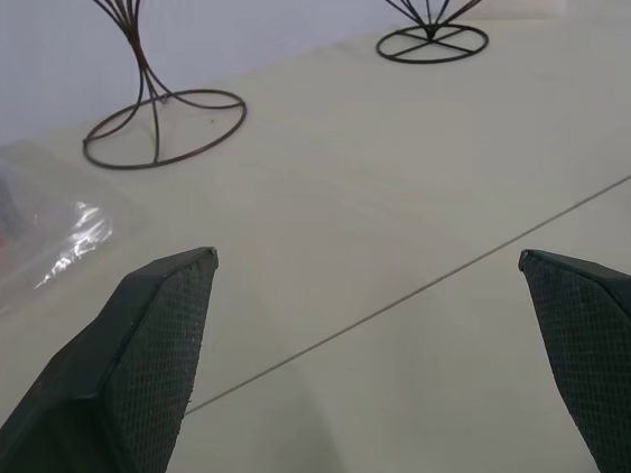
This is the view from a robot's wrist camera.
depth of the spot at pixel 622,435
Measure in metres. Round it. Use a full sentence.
From the viewpoint of this photo, the spot at pixel 622,435 is 0.07 metres away.

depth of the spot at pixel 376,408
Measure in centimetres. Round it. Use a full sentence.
The depth of the spot at pixel 376,408 is 18 centimetres.

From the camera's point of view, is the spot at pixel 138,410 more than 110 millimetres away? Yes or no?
no

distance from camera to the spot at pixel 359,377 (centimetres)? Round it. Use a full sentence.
The depth of the spot at pixel 359,377 is 19 centimetres.

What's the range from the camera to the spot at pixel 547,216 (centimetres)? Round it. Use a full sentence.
In camera coordinates, the spot at pixel 547,216 has a depth of 25 centimetres.

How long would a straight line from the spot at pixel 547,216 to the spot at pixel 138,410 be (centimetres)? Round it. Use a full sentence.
The Euclidean distance from the spot at pixel 547,216 to the spot at pixel 138,410 measures 25 centimetres.

